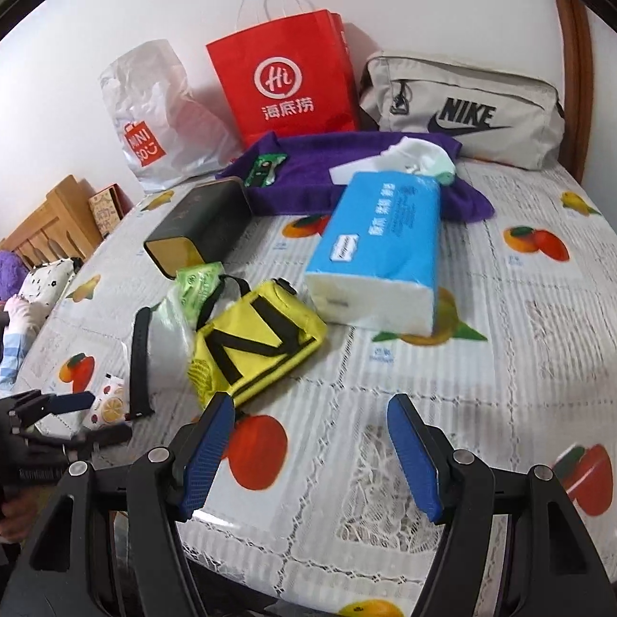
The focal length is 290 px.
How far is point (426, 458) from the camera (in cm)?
7.6
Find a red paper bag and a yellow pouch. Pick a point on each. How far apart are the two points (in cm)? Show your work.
Red paper bag: pixel (285, 80), depth: about 37.5 cm
Yellow pouch: pixel (257, 342), depth: about 21.1 cm
Offset across the image: about 43.4 cm
Depth offset = 37.5 - 21.1 = 16.4 cm
Distance = sqrt(offset across the image^2 + depth offset^2) = sqrt(43.4^2 + 16.4^2) = 46.4 cm
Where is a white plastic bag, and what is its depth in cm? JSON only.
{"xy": [158, 113], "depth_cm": 37.1}
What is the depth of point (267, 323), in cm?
21.8
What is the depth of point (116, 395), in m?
0.23
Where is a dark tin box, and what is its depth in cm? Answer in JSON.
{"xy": [200, 228], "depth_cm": 26.9}
